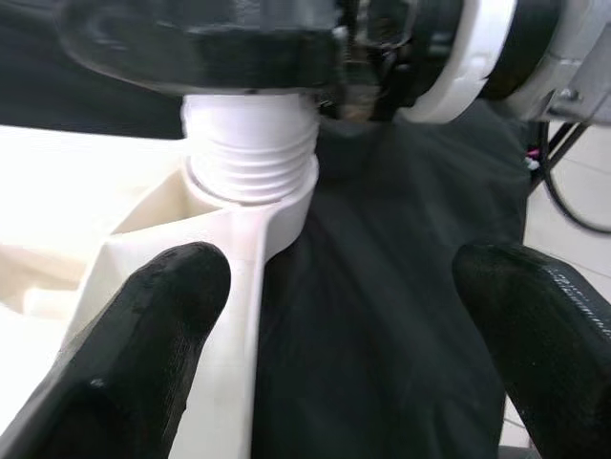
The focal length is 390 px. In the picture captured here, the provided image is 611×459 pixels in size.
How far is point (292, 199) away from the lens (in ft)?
0.523

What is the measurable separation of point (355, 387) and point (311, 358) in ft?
0.070

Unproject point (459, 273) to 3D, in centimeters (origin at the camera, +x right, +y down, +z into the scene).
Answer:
(3.9, 1.2, 9.9)

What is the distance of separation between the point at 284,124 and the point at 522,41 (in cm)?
6.9

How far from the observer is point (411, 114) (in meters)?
0.124

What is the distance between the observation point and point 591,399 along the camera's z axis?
0.058m

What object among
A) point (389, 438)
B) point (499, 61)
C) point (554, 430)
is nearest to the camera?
point (554, 430)

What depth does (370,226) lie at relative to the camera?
0.219 metres

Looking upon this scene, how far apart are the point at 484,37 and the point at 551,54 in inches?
0.88

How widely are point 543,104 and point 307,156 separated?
0.078 m

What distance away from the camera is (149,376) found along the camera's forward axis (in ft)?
0.203

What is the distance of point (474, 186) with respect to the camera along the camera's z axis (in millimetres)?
257

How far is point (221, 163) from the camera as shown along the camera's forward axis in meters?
0.137

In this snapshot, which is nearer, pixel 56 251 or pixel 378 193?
pixel 56 251

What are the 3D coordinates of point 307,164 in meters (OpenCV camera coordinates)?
(0.001, -0.025, 0.160)

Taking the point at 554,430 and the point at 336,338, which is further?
the point at 336,338

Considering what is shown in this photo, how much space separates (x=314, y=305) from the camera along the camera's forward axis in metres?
0.180

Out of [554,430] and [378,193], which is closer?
[554,430]

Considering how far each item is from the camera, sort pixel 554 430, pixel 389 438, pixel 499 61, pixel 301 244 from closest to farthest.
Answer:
1. pixel 554 430
2. pixel 499 61
3. pixel 389 438
4. pixel 301 244

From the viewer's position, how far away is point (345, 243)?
20.9 cm

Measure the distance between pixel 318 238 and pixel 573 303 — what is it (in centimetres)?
14.9

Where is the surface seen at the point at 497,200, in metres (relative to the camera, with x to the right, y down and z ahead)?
(0.125, -0.017, 0.253)

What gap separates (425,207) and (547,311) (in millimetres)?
172
